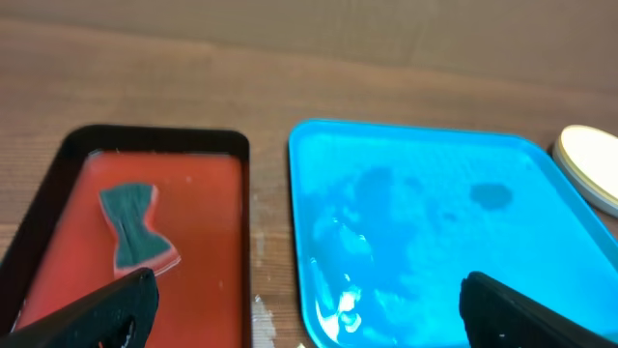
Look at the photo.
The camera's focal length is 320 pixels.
What's the approach distance from the fingertips to the tray located at column 428, row 206? Use millimeters.
=> 265 millimeters
In order to align with the tray located at column 428, row 206, should the arm translate left or right?
=> right
Distance, please: fingertips to the sponge. Use millimeters.
=> 224 millimeters
